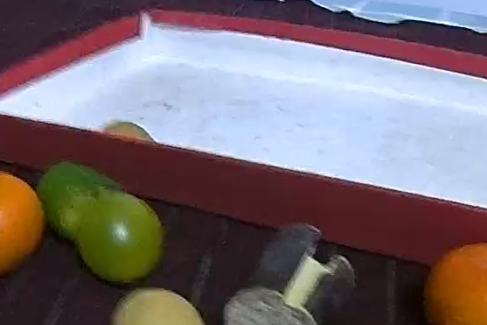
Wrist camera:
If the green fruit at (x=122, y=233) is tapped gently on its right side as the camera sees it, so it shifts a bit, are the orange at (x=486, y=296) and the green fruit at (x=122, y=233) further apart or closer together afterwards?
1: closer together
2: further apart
2
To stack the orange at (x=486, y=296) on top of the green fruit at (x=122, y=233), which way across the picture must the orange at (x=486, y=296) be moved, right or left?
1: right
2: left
2
